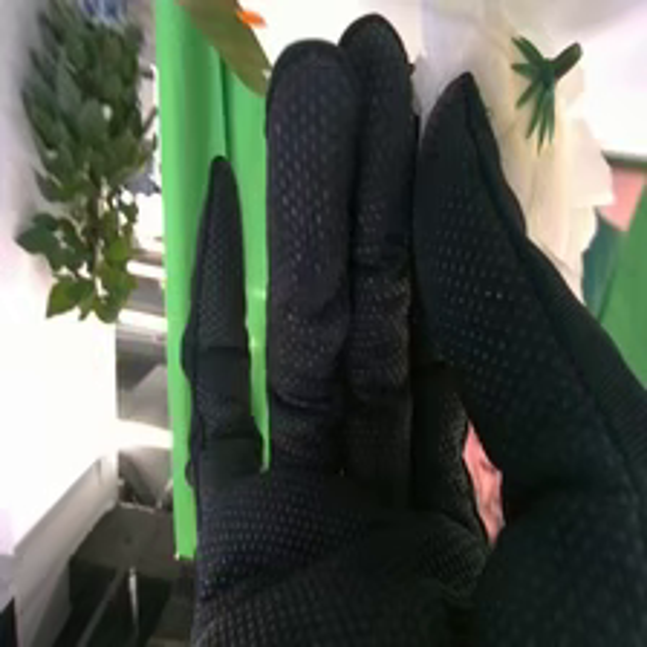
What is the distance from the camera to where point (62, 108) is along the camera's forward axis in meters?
2.337

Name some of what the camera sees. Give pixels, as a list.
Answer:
- white bloom (567, 180)
